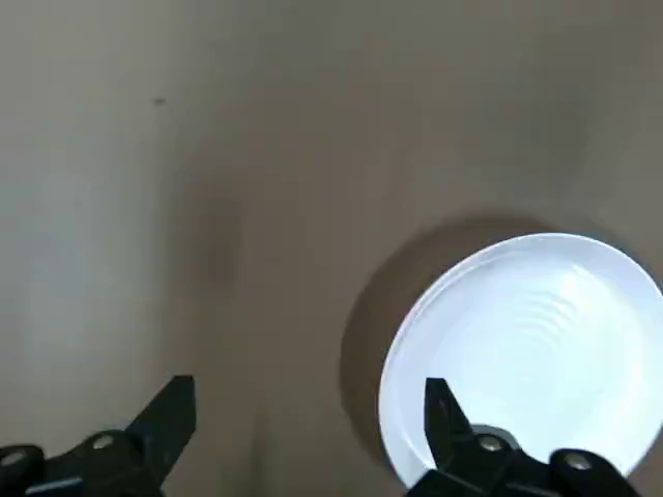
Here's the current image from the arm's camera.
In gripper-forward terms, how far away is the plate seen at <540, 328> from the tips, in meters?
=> 0.088 meters.
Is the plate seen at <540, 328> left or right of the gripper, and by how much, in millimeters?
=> Right 132 millimeters.
